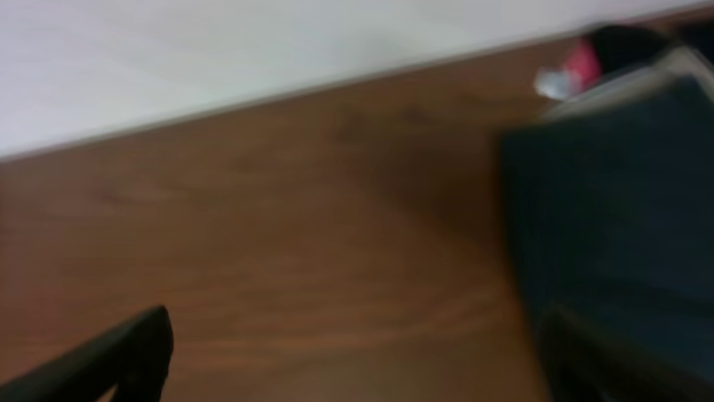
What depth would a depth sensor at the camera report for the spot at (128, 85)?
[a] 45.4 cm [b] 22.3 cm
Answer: [a] 45.4 cm
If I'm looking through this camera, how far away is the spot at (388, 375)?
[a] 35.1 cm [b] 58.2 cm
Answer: [a] 35.1 cm
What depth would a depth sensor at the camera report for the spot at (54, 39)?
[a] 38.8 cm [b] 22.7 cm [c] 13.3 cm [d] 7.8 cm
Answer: [a] 38.8 cm
